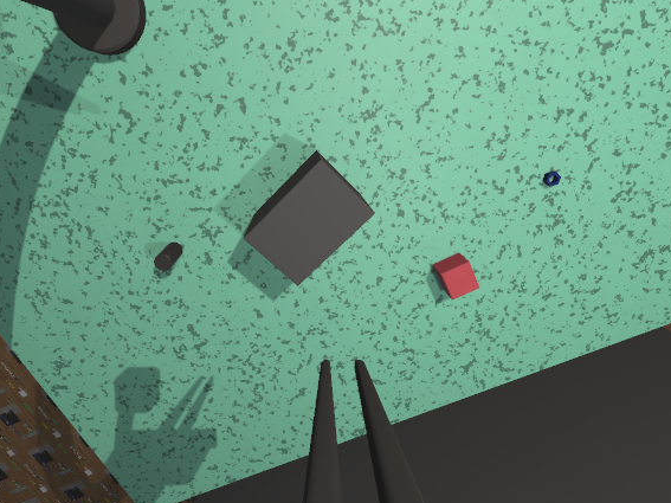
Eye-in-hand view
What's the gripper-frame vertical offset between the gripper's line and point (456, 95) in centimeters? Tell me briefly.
12cm up.
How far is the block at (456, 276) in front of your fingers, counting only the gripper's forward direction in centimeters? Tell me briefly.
Looks like 32cm.
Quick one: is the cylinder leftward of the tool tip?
Yes.
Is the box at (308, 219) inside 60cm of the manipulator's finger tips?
Yes.
